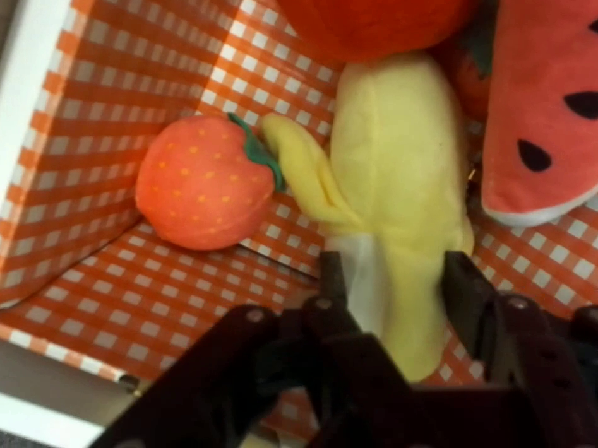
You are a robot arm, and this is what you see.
would the strawberry plush at pixel (205, 182) be more than 3 cm across
Return JSON. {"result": true}
How far is the basket at pixel (81, 170) away from the watermelon plush toy at pixel (581, 120)? I need it in centimeters. Return JSON. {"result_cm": 14.6}
Please tell me whether the watermelon plush toy at pixel (581, 120) or the strawberry plush at pixel (205, 182) is farther from the camera. Return JSON. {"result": "strawberry plush"}
what is distance of the basket at pixel (81, 170) to the camera
I need it in centimeters. Return JSON. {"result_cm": 13.8}
